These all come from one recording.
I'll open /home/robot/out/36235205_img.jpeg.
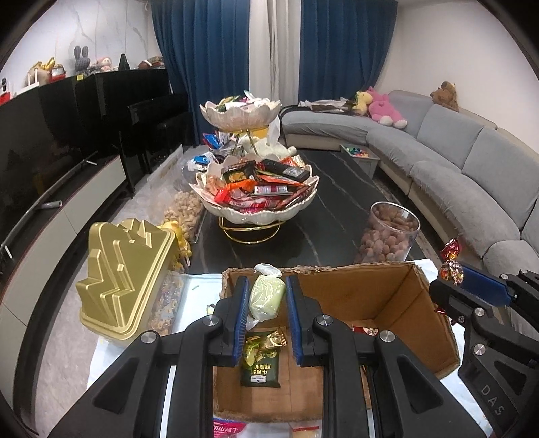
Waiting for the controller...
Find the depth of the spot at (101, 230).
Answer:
~0.202 meters
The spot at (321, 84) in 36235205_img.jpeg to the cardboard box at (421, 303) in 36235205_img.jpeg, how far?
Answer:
~2.612 meters
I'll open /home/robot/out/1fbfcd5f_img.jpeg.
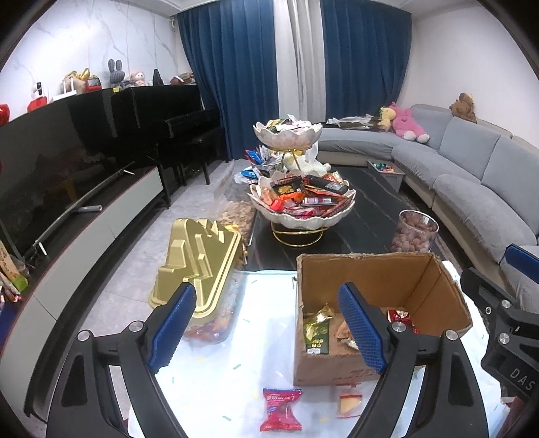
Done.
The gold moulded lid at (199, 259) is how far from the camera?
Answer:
~0.306 meters
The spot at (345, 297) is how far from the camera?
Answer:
~0.104 meters
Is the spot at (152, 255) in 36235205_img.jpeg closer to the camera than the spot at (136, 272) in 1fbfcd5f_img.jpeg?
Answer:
Yes
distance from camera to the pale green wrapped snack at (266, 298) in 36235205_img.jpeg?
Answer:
~0.112 meters
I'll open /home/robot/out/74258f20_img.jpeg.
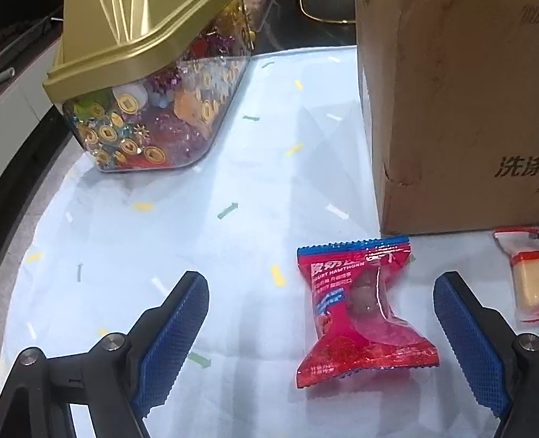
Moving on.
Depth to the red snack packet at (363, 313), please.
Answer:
~0.127 meters
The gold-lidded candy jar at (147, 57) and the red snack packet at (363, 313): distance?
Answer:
~0.180 meters
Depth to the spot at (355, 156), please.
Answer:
~0.219 meters
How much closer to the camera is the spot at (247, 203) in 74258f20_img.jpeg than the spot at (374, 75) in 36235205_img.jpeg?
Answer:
1.591 meters
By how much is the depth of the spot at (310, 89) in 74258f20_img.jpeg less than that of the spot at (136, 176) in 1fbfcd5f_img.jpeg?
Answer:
1.020 meters
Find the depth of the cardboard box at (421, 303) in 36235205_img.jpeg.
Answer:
~0.190 meters
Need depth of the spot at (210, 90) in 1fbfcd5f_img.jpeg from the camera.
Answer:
~2.126 meters
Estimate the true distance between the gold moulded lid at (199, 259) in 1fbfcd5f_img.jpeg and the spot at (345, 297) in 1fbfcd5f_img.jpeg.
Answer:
~0.250 meters
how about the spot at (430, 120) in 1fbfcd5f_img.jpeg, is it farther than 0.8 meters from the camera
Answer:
Yes
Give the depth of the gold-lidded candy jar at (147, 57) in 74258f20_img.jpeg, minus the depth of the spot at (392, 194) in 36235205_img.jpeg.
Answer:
-1.234 meters
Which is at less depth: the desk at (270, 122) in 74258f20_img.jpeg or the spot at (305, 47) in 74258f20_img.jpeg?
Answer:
The desk at (270, 122) in 74258f20_img.jpeg
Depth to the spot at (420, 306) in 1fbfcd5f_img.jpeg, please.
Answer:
~0.276 meters
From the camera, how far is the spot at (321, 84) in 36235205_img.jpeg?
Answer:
~1.992 meters
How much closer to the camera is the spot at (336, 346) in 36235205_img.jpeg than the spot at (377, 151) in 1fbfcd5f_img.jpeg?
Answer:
1.536 meters
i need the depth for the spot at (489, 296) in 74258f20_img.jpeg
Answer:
~0.140 meters
